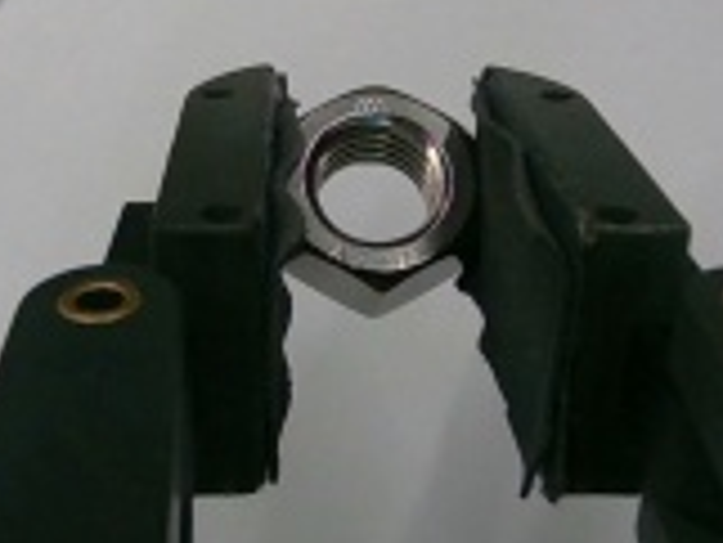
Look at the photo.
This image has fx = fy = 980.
How far back from the lens is the spot at pixel <258, 298>? Answer in centimeters. Roughly is fine. Leave out the unit. -> 8
Give me the range from the camera to the spot at pixel <280, 536>. Answer in centimeters. Roughly is fine. Leave out the unit. -> 14
Please report the distance between the lens and the spot at pixel <536, 29>. Answer in centimeters. Roughly is fine. Leave out the unit. -> 18
Roughly how much farther back than the spot at pixel <563, 473> is the spot at pixel <289, 33>? Answer in centimeters. Roughly is fine. Leave out the unit. -> 9
Where along the depth axis is the spot at pixel <114, 127>, counting from the camera? Answer in centimeters. Roughly is fine. Leave out the unit. -> 17
what depth is the spot at pixel <433, 69> at
Answer in centimeters. Roughly is fine. Leave out the unit. -> 17
How far apart are the spot at pixel <433, 69> and the spot at pixel <563, 473> in real space, point to point? Answer in centimeters. Roughly is fine. Leave out the unit. -> 10
